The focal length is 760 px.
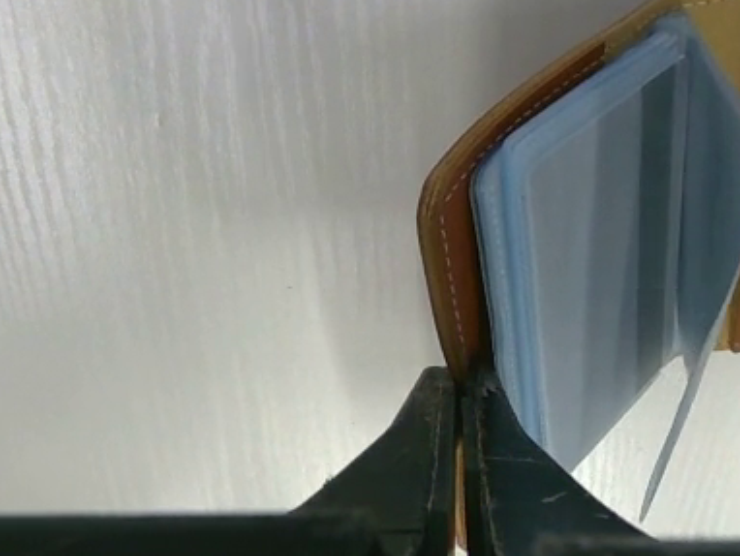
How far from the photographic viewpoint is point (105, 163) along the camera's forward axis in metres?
0.177

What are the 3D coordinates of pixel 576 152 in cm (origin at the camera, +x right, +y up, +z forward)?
(3.6, 2.2, 12.8)

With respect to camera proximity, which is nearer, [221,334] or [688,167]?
[688,167]

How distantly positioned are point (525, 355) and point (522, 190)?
3.3 centimetres

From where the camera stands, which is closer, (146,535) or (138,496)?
(146,535)

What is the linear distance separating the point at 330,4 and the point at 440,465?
109mm

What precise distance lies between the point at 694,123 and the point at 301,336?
0.361ft

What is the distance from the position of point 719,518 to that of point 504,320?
17.2cm

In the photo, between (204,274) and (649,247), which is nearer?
(649,247)

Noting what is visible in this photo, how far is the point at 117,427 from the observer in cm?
21.0

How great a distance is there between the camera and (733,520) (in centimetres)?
25.0

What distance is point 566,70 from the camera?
5.17 inches

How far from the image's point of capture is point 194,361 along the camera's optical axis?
20.2 cm

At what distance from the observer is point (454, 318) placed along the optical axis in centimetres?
12.4

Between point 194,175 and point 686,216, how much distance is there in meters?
0.110

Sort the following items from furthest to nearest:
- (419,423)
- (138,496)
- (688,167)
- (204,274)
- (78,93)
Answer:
(138,496) > (204,274) > (78,93) > (688,167) > (419,423)

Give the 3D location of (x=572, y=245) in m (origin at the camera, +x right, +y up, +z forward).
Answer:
(0.037, 0.006, 0.136)

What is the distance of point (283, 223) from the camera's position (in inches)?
7.33

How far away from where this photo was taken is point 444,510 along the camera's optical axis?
79 millimetres

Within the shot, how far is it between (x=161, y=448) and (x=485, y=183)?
13.7 centimetres

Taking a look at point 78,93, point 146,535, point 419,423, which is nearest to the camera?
point 146,535

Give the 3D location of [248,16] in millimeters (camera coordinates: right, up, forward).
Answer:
(-25, 55, 164)

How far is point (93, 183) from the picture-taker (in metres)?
0.178
